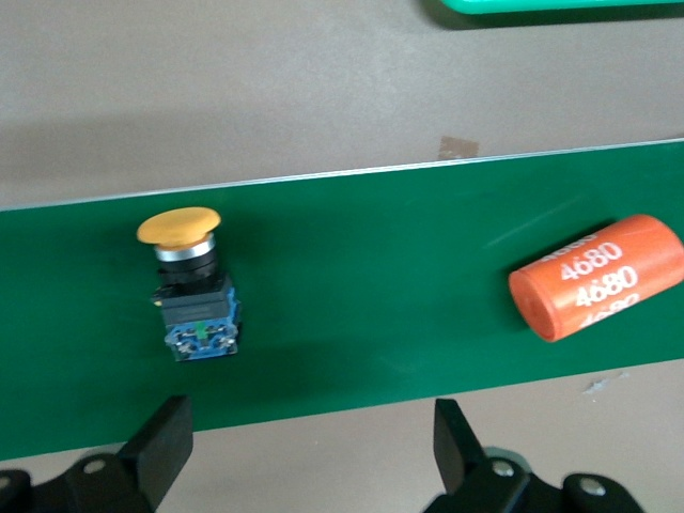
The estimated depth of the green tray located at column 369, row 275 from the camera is 24.6cm.
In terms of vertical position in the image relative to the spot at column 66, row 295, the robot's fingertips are further down.
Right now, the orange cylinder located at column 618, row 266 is 18.8cm from the gripper tips.
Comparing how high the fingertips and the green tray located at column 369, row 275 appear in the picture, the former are lower.
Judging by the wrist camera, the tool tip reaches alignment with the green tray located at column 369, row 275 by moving up.
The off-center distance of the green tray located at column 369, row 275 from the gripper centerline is 2.6cm right.
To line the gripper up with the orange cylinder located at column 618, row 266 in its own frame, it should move 16.6cm right and 4.7cm up.
